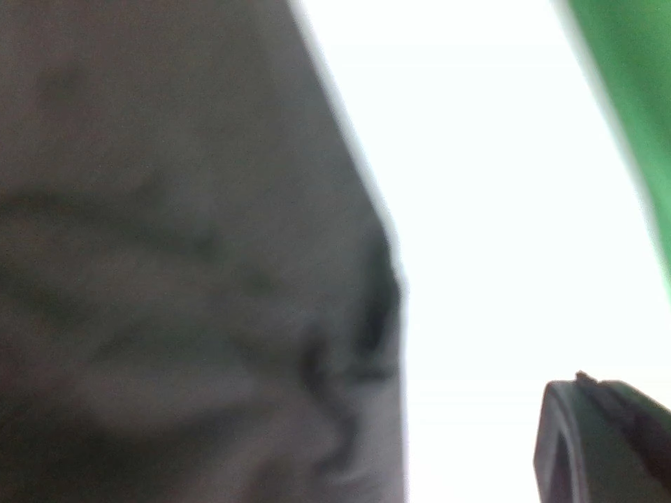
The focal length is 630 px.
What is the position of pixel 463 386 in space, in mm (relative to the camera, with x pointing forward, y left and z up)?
(243, -49, -52)

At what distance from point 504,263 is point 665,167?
0.09m

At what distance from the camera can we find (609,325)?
273 millimetres

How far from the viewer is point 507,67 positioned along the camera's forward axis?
0.26 m

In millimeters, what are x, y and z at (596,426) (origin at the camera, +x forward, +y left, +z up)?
(91, -38, -26)

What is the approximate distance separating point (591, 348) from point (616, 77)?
11.7 centimetres

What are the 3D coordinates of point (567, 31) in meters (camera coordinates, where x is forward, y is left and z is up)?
(0.276, -0.101, 0.096)

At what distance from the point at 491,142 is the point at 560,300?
73 mm

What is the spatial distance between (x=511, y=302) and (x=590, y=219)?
5.6 centimetres

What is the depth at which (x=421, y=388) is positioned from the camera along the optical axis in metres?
0.24

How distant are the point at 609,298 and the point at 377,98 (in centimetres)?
13.4

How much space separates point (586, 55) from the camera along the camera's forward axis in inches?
10.84

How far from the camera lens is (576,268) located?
0.882ft

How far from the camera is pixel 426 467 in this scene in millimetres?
232

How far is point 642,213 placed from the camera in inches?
11.28

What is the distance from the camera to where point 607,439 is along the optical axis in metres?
0.09

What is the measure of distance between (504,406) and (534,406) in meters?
0.01

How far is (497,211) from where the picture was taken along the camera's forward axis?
25.7 cm
